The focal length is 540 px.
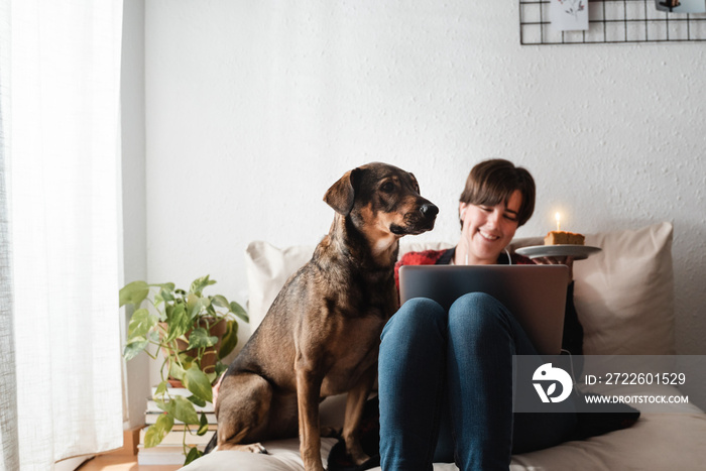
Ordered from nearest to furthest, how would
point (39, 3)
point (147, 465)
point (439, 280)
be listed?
point (439, 280) → point (39, 3) → point (147, 465)

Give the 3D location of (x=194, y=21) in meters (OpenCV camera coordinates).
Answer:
(-0.65, -0.88, 2.23)

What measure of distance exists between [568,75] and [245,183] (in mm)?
1335

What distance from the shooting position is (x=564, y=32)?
2104 mm

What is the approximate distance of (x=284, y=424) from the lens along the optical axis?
4.89 feet

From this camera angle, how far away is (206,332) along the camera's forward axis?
1.85 metres

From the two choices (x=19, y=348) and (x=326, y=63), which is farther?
(x=326, y=63)

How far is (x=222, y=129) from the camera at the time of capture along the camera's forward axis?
221 centimetres

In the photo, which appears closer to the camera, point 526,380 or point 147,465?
point 526,380

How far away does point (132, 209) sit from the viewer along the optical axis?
84.5 inches

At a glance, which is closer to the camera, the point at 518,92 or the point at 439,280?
the point at 439,280

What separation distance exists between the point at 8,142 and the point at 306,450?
1014 millimetres

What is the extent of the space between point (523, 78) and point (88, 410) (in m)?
1.93

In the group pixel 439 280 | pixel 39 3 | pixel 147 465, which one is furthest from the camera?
pixel 147 465

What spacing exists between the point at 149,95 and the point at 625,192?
1929 mm

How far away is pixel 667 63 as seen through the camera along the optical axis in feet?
6.82

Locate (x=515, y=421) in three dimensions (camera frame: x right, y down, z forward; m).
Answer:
(0.36, 0.41, 1.20)

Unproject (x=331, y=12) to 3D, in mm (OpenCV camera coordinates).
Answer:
(-87, -898, 2191)

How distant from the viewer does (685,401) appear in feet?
4.93

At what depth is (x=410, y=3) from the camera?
216cm

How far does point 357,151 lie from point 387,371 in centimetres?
127

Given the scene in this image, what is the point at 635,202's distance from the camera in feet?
6.79

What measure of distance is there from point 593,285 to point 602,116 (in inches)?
30.4
